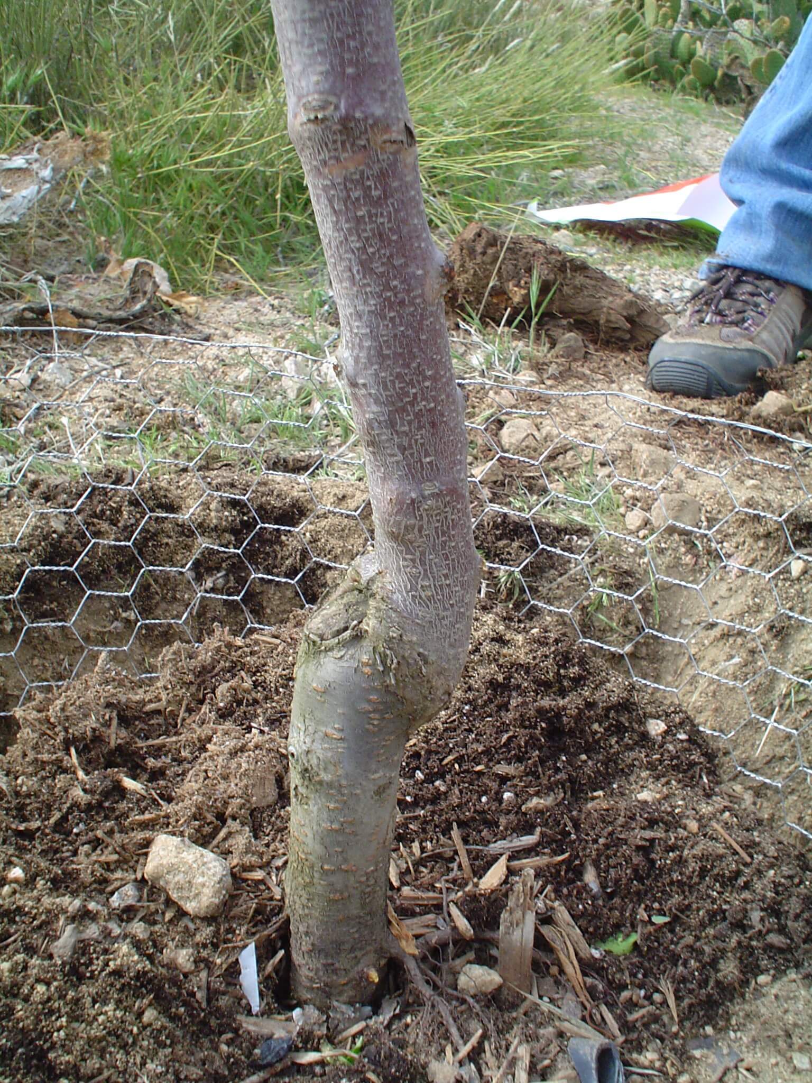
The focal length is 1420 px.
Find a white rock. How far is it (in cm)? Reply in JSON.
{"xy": [188, 875], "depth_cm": 67.8}
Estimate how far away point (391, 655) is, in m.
0.576
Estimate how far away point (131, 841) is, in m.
0.711
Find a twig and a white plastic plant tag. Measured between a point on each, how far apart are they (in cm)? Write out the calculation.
Twig: pixel (564, 1018), depth ≈ 65.5 cm
White plastic plant tag: pixel (250, 977), depth ≈ 65.9 cm
Difference in the image plane ≈ 14.7 cm
Depth difference = 65.9 − 65.5 = 0.4 cm
Straight-line distance = √(difference in the image plane² + depth difference²) = √(14.7² + 0.4²) = 14.7 cm
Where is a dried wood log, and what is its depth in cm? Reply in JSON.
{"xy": [555, 276], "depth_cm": 114.1}
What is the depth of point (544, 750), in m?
0.775
